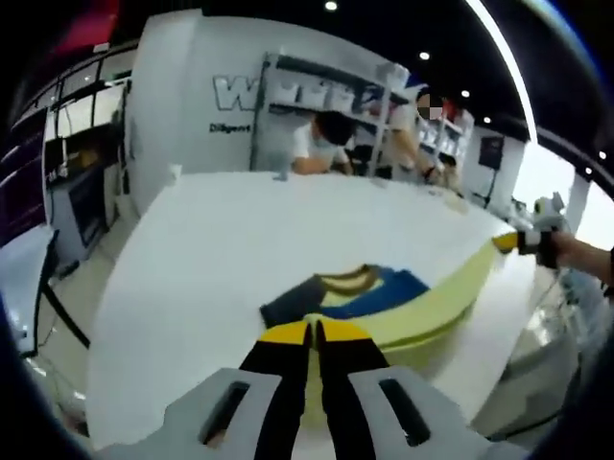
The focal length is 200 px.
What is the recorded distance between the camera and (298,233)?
53.9 cm

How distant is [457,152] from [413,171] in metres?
3.192

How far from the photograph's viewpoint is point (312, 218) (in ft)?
2.067

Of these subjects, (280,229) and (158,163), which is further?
(158,163)

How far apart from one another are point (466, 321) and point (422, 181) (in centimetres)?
160.2

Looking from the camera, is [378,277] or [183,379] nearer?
[183,379]

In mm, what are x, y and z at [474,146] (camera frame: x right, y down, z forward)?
(3774, -1960, 3301)

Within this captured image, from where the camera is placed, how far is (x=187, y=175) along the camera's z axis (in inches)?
33.67

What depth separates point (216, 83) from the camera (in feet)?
6.012

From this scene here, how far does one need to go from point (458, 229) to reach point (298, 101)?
2.058m

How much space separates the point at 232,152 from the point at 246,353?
2.656 m

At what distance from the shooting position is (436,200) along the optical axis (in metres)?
1.211

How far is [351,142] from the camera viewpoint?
2706mm

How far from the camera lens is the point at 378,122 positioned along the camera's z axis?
2.352m

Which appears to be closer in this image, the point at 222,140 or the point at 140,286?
the point at 140,286

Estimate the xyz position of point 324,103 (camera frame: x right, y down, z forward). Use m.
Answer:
(0.155, -1.516, 2.086)

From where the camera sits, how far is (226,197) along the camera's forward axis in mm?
678
